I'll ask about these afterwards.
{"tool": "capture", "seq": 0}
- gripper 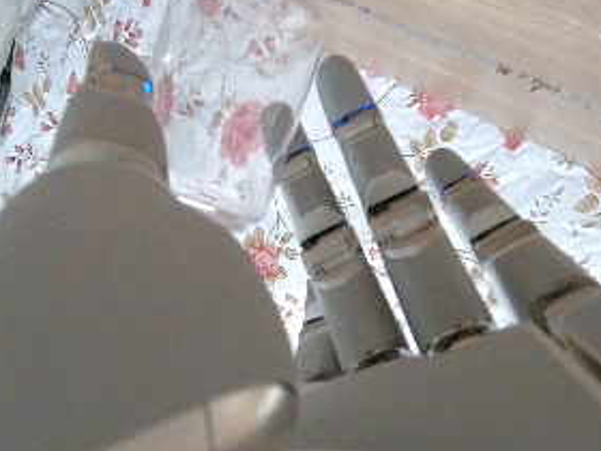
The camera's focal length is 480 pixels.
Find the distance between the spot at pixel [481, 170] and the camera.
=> Depth: 24.2 inches.
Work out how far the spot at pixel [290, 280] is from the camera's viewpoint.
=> Close to 28.1 inches.
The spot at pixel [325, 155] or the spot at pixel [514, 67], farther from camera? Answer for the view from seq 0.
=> The spot at pixel [325, 155].
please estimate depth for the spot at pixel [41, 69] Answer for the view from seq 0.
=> 33.1 inches.
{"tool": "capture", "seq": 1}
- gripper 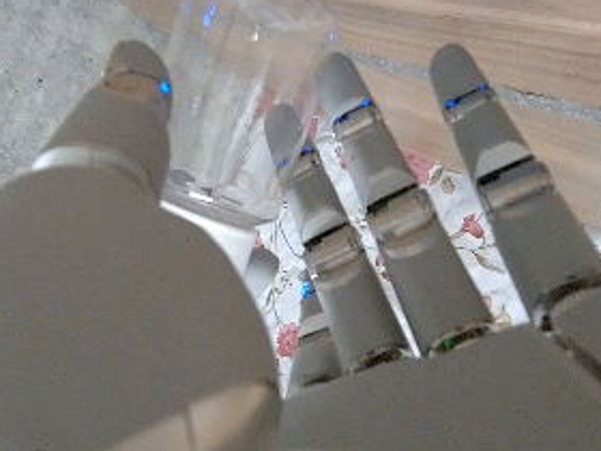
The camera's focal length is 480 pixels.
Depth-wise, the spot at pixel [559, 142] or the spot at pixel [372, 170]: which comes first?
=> That's the spot at pixel [372, 170].
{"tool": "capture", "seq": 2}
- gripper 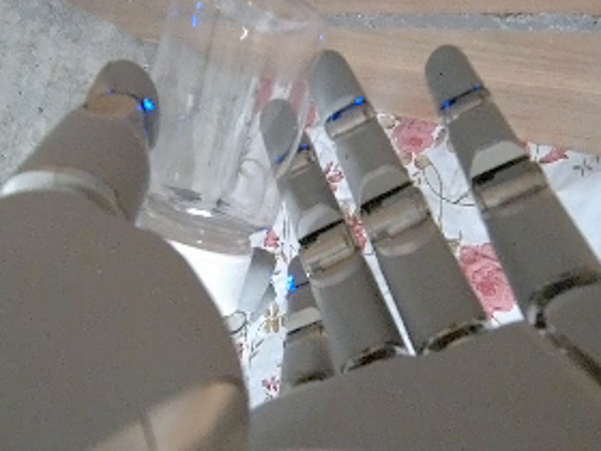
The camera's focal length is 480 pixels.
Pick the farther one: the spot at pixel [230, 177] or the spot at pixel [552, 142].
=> Looks like the spot at pixel [552, 142].
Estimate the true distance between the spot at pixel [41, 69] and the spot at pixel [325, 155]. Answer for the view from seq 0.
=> Around 21.4 inches.
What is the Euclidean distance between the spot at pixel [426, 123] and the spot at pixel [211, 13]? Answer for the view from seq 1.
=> Close to 13.1 inches.
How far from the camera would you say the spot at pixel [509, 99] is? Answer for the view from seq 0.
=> About 17.0 inches from the camera.
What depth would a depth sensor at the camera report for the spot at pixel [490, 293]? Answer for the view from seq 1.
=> 20.5 inches.
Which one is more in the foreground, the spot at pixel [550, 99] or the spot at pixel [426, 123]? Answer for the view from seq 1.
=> The spot at pixel [550, 99] is nearer.
